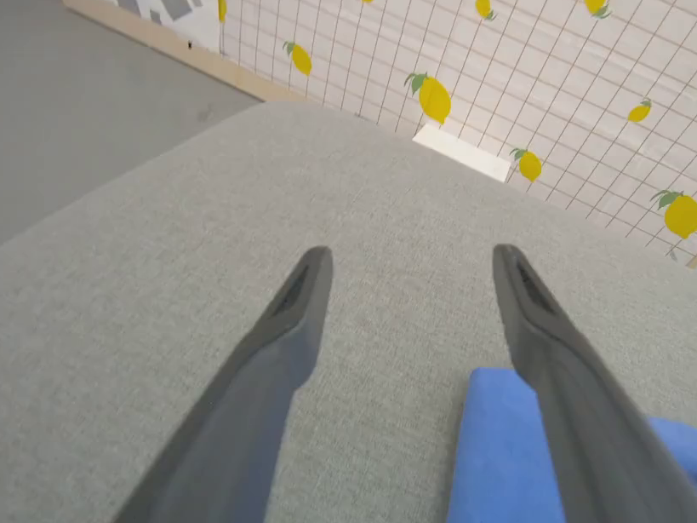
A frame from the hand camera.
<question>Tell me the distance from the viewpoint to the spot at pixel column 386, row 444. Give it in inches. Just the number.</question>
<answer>8.8</answer>
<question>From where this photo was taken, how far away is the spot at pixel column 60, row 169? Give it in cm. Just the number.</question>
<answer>84.9</answer>
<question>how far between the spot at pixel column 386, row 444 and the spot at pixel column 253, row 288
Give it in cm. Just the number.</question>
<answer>12.6</answer>
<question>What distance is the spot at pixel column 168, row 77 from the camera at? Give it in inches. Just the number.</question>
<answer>44.4</answer>
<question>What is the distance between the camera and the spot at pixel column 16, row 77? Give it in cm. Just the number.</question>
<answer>101.4</answer>
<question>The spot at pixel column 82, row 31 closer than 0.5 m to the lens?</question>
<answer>No</answer>
